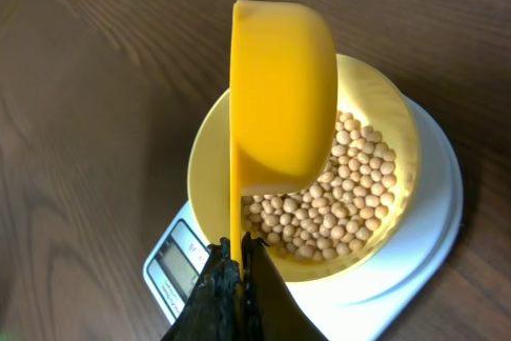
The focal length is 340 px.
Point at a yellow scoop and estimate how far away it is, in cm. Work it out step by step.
Location: (284, 55)
Edges: (230, 131), (332, 133)
Apparent span = √((332 - 230)² + (133 - 131)²) = 102 px
Physical span ≈ 3.0 cm
Distance = focal length · physical span / apparent span = 340 · 3.0 / 102 = 10.0 cm
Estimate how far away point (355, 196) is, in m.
0.18
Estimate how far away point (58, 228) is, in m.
0.38
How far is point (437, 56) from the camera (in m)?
0.23
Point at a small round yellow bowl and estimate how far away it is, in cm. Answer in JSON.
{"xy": [370, 97], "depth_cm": 16.5}
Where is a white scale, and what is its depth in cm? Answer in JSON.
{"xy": [361, 299], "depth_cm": 17.6}
